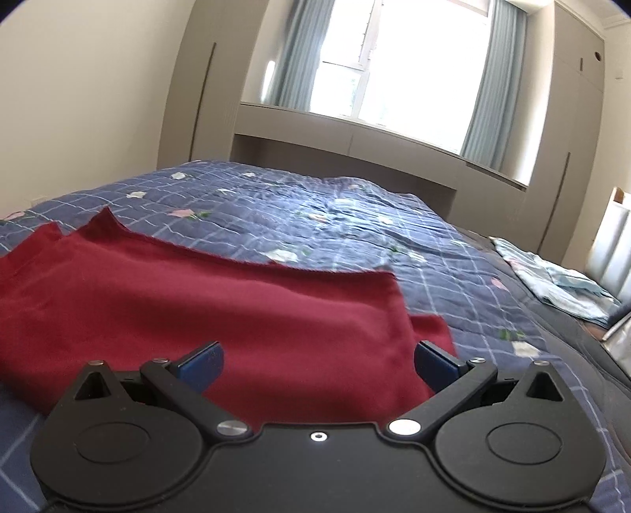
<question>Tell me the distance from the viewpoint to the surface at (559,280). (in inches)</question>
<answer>The depth is 31.1 inches.</answer>
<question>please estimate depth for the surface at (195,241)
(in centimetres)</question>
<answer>I'd say 41.1 centimetres.</answer>
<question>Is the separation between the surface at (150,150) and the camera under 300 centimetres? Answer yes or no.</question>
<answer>yes</answer>
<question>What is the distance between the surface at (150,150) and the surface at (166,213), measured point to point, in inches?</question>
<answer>roughly 62.4 inches</answer>
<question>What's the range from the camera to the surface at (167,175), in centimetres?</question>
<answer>Its depth is about 76.5 centimetres.</answer>
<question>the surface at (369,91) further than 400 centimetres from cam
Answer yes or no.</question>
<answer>no</answer>
